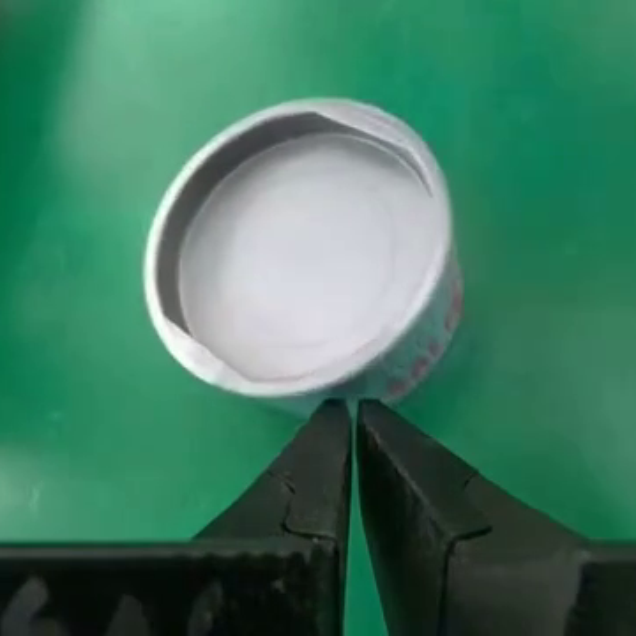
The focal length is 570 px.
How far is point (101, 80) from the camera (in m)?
0.196
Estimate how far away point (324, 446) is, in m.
0.083
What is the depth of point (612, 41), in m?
0.133
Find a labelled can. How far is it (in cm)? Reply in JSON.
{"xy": [304, 288], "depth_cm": 10.1}
